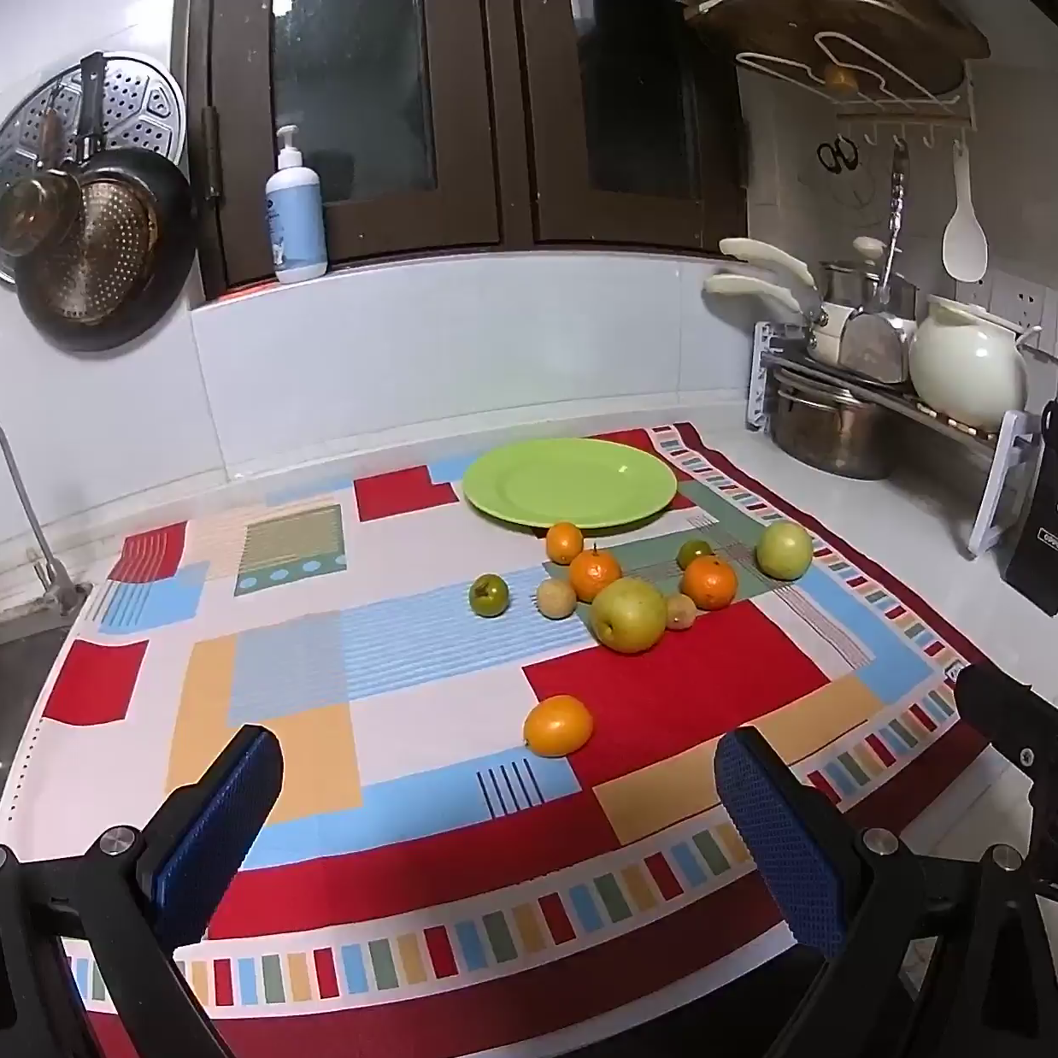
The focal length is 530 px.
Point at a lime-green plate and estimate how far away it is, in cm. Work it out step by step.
Position in the image: (591, 484)
Endpoints: (463, 484), (675, 484)
Size in pixels = 675 − 463 = 212 px
Actual size ≈ 21.8 cm
Depth = focal length × actual size / size in pixels = 530 × 21.8 / 212 = 54.5 cm
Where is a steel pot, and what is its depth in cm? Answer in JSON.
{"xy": [825, 426], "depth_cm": 54.5}
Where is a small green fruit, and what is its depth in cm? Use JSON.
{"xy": [487, 591], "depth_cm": 37.1}
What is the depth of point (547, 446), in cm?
60.5
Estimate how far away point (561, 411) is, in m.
0.627
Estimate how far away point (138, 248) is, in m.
0.342
